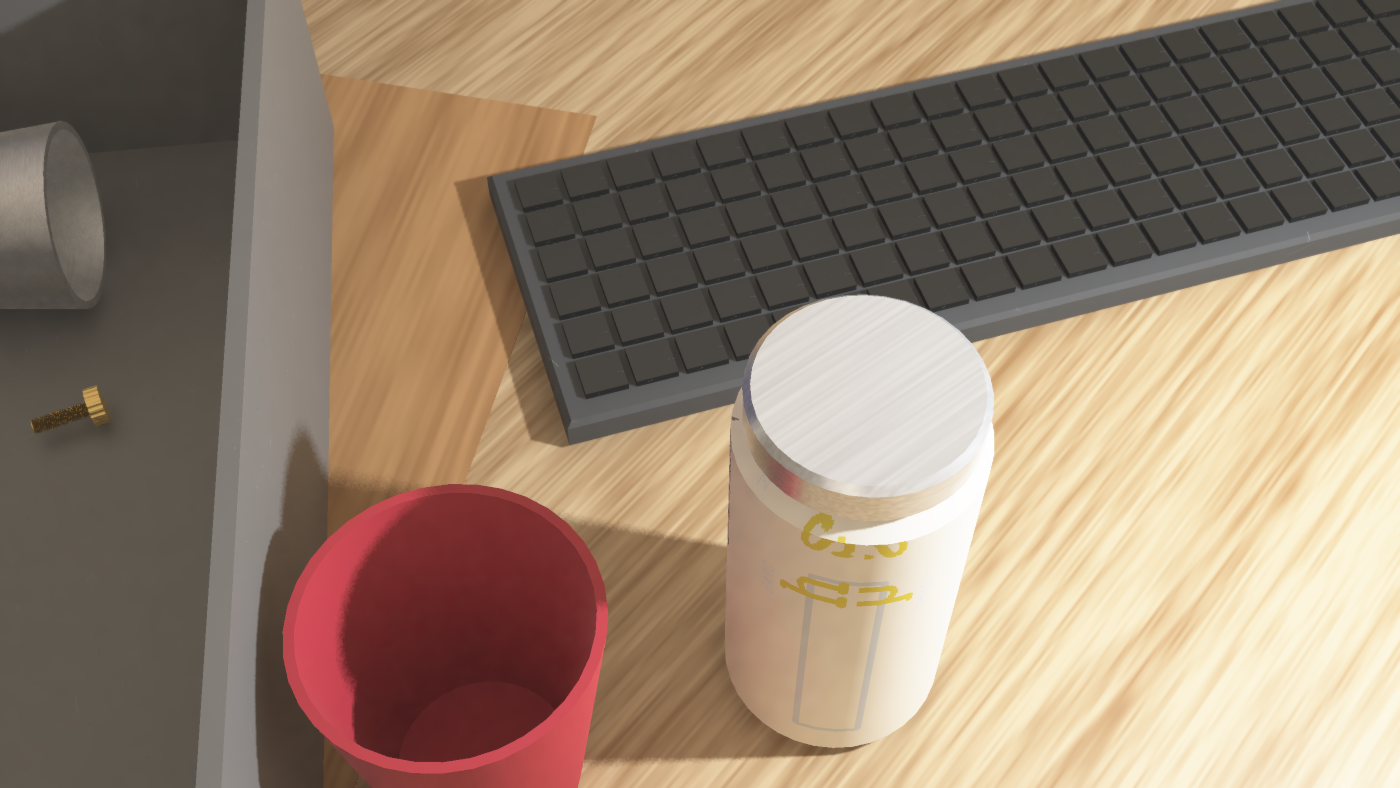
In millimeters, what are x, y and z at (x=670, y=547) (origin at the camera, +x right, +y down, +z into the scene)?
(-10, 53, 549)

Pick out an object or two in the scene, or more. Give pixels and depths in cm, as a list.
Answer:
- bolt [76,412]: 56.8 cm
- jar [851,513]: 39.2 cm

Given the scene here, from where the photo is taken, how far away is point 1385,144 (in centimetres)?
64.0

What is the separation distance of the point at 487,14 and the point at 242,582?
0.37m

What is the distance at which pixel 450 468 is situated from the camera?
0.57 metres

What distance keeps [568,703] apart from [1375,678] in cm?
28.0

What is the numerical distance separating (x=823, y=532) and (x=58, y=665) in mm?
276

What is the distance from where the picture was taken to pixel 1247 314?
610 mm

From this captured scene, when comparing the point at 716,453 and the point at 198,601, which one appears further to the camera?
the point at 716,453

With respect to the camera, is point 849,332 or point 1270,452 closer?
point 849,332

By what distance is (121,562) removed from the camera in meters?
0.54

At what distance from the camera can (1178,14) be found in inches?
28.05

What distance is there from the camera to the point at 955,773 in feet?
1.64

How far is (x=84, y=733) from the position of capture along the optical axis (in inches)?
19.86

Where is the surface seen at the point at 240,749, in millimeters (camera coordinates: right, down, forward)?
(-115, 89, 394)

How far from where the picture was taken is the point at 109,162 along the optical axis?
65.4 centimetres

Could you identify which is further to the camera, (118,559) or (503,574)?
(118,559)

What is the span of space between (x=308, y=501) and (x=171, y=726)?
8.3 centimetres
